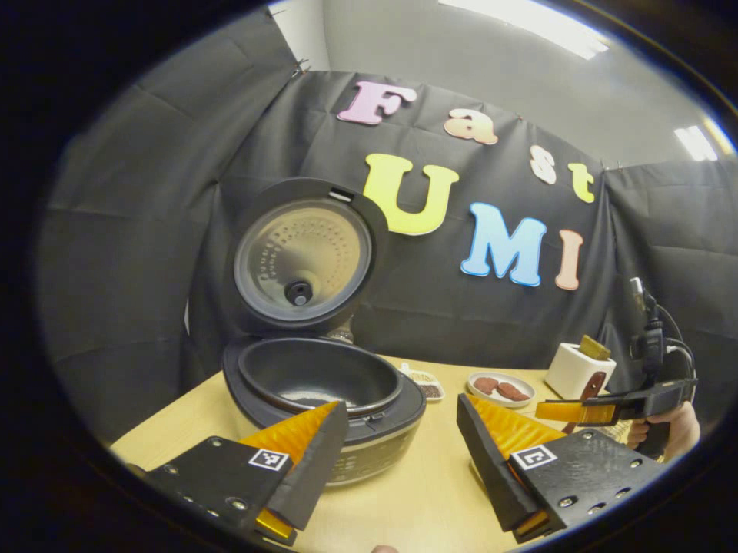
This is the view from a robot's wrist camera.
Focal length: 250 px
Measured from the camera, point (517, 263) is 85.3 cm away.
From where the picture was taken, point (450, 383) is about 62.6 cm away.
Looking at point (332, 292) and point (570, 309), what sits nearer the lens is point (332, 292).
The distance from the camera to point (396, 294) is 83.3 cm.
